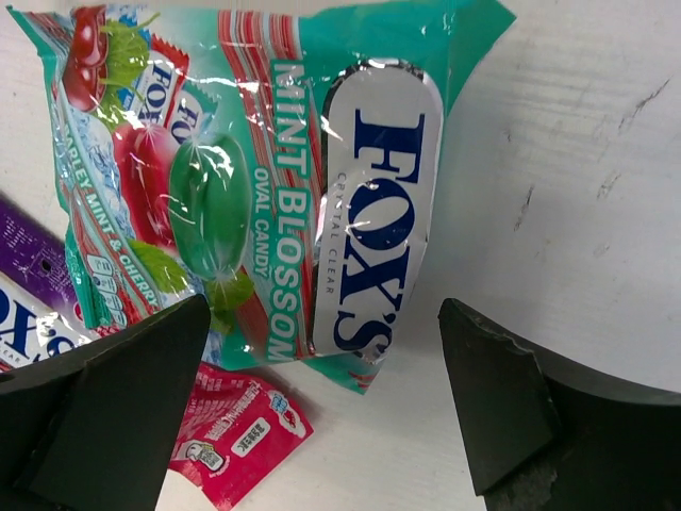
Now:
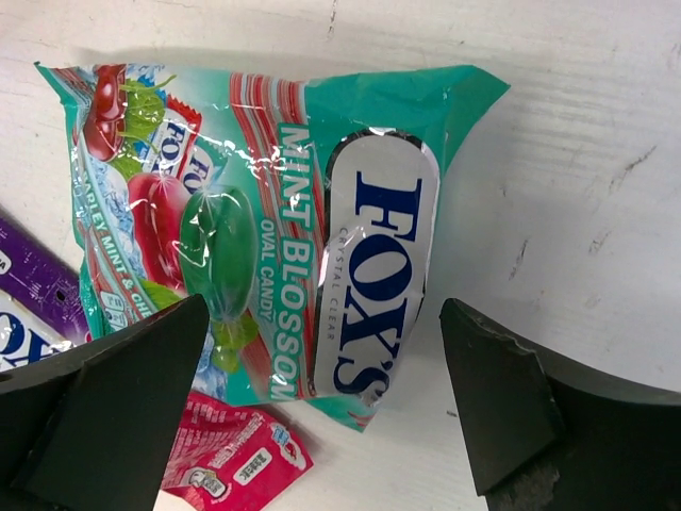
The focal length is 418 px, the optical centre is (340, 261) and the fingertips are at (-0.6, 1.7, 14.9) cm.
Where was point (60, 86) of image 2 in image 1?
[36, 35]
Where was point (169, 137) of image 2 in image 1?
[155, 83]
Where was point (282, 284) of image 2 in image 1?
[278, 238]
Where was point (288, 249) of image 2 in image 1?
[284, 199]
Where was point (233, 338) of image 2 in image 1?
[227, 297]
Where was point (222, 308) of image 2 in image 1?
[216, 266]
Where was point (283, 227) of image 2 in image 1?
[278, 175]
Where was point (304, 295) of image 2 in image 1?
[301, 248]
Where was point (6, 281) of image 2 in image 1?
out of view
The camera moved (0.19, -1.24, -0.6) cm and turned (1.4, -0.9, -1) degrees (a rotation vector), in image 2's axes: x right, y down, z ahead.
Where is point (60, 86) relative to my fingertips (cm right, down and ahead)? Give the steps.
Match in image 1: (36, 35)
Lens distortion: small
Corrected for the turn = (36, 35) rotated by (-1.4, 0.9, 1) degrees = (54, 45)
Parallax in y = 45 − 86 = -41 px
Pixels from centre = 45 − 261 = -216 px
Depth = (focal length × move down − pixels from centre × move ahead) ÷ parallax = (418 × (-1.24) − (-216) × (-0.6)) ÷ (-41) = (-518.32 − 129.6) ÷ (-41) = -647.92 ÷ (-41) = 15.8 cm
Right of the camera ≈ -10.8 cm
Down from the camera ≈ -6.7 cm
Offset = (right, down, depth) − fingertips = (-10.8, -6.7, 15.8) − (-0.6, 1.7, 14.9) = (-10.2, -8.4, 0.9) cm
Would the fingertips close on that exact spot? no
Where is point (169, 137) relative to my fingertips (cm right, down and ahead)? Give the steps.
Match in image 1: (155, 83)
Lens distortion: small
Corrected for the turn = (155, 83) rotated by (-1.4, 0.9, 1) degrees = (168, 93)
Parallax in y = 93 − 137 = -44 px
Pixels from centre = 93 − 261 = -168 px
Depth = (focal length × move down − pixels from centre × move ahead) ÷ parallax = (418 × (-1.24) − (-168) × (-0.6)) ÷ (-44) = (-518.32 − 100.8) ÷ (-44) = -619.12 ÷ (-44) = 14.1 cm
Right of the camera = (x − centre x) × depth ÷ focal length = (169 − 340) × 14.1 ÷ 418 = -5.8 cm
Down from the camera = (y − centre y) × depth ÷ focal length = (137 − 261) × 14.1 ÷ 418 = -4.2 cm
Offset = (right, down, depth) − fingertips = (-5.8, -4.2, 14.1) − (-0.6, 1.7, 14.9) = (-5.2, -5.9, -0.8) cm
Would the fingertips close on that exact spot? no
